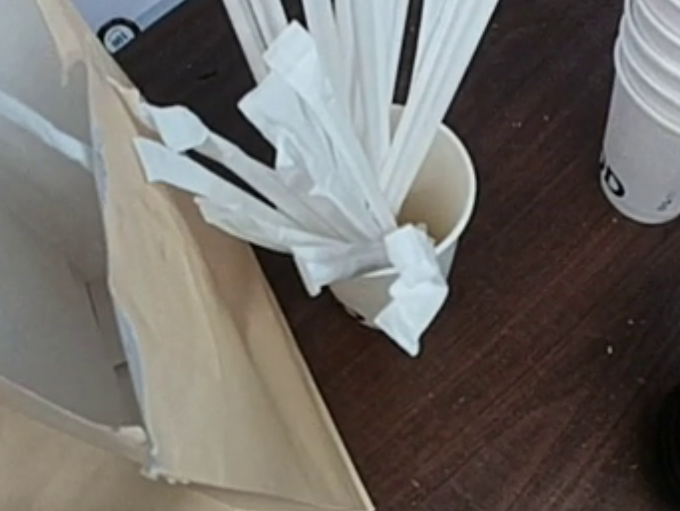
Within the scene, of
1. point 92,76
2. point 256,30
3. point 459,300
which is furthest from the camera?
point 459,300

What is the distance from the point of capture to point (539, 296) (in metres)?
0.377

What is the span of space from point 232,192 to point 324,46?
0.108 meters

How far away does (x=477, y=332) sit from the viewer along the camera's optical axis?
1.222ft

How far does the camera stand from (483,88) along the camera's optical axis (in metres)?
0.447

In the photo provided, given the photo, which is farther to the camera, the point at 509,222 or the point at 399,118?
the point at 509,222

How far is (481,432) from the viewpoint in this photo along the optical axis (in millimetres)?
347

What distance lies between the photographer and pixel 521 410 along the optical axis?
1.147 feet

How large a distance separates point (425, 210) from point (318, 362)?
0.108m

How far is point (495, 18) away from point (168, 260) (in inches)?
15.77

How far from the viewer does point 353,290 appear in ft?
1.045

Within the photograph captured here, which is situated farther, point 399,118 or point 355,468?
point 355,468

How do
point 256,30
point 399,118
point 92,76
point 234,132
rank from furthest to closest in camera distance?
point 234,132 → point 399,118 → point 256,30 → point 92,76

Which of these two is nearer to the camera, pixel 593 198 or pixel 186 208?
pixel 186 208

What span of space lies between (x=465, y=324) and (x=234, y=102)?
230 mm

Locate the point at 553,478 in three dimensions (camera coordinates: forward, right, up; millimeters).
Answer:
(331, 114, -117)

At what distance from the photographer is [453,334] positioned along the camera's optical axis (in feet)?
1.226

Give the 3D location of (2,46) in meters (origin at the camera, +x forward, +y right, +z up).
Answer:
(0.211, -0.119, 0.076)

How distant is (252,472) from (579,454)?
240mm

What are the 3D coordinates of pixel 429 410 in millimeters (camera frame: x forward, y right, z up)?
(357, 49, -84)

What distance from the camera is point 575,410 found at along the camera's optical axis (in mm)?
345

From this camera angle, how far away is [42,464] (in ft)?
0.507

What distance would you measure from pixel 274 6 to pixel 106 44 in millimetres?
336
